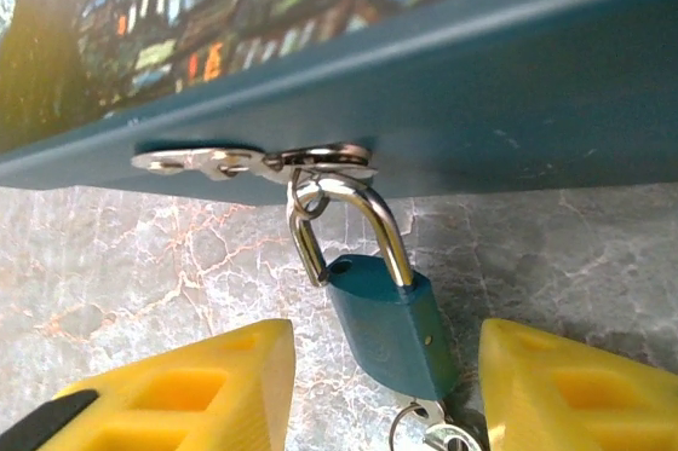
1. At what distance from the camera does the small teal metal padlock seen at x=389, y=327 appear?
9 cm
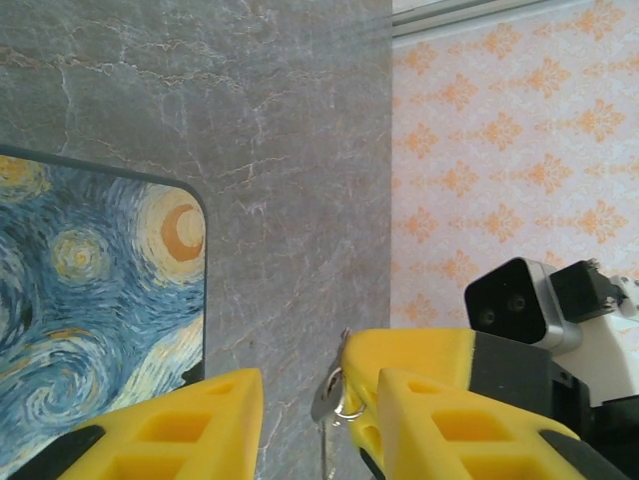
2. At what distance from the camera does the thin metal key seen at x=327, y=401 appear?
12 cm
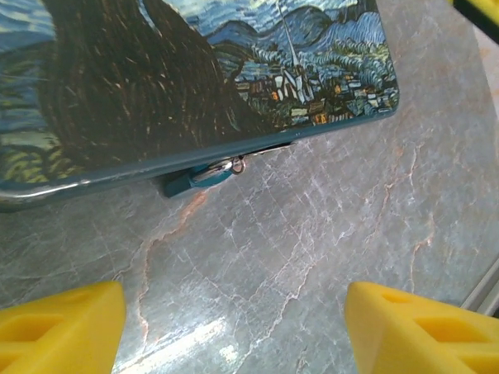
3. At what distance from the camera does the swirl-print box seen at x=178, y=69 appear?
8 cm
